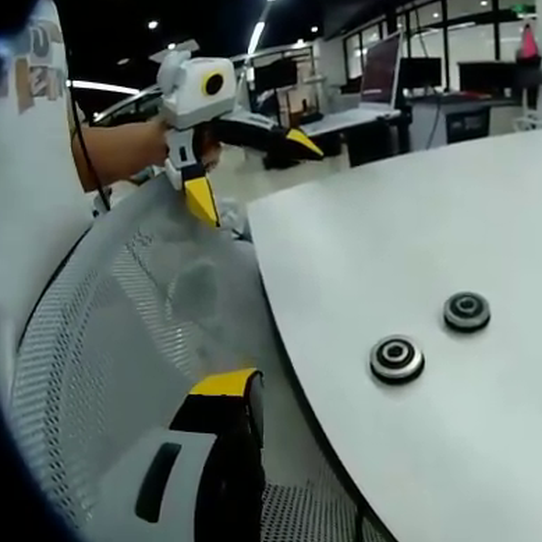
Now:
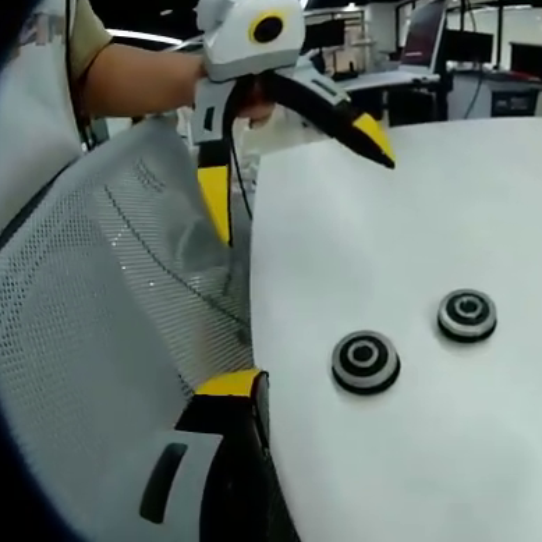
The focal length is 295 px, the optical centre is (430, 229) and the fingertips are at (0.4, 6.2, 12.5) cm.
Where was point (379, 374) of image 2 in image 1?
[409, 366]
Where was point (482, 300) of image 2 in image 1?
[477, 298]
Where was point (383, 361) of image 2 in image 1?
[412, 356]
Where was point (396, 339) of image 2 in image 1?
[414, 338]
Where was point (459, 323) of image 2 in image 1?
[461, 318]
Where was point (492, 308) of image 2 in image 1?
[485, 304]
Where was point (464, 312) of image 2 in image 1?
[464, 309]
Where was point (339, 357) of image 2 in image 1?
[375, 356]
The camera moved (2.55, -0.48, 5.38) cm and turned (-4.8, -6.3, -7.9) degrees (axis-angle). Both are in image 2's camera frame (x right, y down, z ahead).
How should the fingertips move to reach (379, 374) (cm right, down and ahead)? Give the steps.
In image 1: (409, 366)
Lens distortion: significant, but it mostly cancels in the depth
With the camera's turn undone = (409, 366) rotated by (4.8, 6.3, 7.9) degrees = (425, 335)
Shift in x = 425 - 379 = 46 px
Pixels from centre = 425 - 430 = -5 px
Depth = (focal length * move right - pixels from centre * move ahead) / shift = (295 * 2.55 - (-5) * 5.38) / 46 = (752.25 - (-26.9)) / 46 = 779.15 / 46 = 16.9 cm
Right of the camera ≈ -3.2 cm
Down from the camera ≈ 9.2 cm
From the fingertips = (right, down, depth) - fingertips = (-3.2, 9.2, 16.9) - (0.4, 6.2, 12.5) = (-3.6, 3.0, 4.4) cm
Between the fingers? no
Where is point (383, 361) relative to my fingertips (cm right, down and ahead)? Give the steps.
In image 1: (412, 356)
Lens distortion: significant, but it mostly cancels in the depth
With the camera's turn undone = (412, 356) rotated by (4.8, 6.3, 7.9) degrees = (429, 326)
Shift in x = 429 - 383 = 46 px
Pixels from centre = 429 - 430 = -1 px
Depth = (focal length * move right - pixels from centre * move ahead) / shift = (295 * 2.55 - (-1) * 5.38) / 46 = (752.25 - (-5.38)) / 46 = 757.63 / 46 = 16.5 cm
Right of the camera ≈ -2.8 cm
Down from the camera ≈ 8.0 cm
From the fingertips = (right, down, depth) - fingertips = (-2.8, 8.0, 16.5) - (0.4, 6.2, 12.5) = (-3.2, 1.8, 4.0) cm
Between the fingers? no
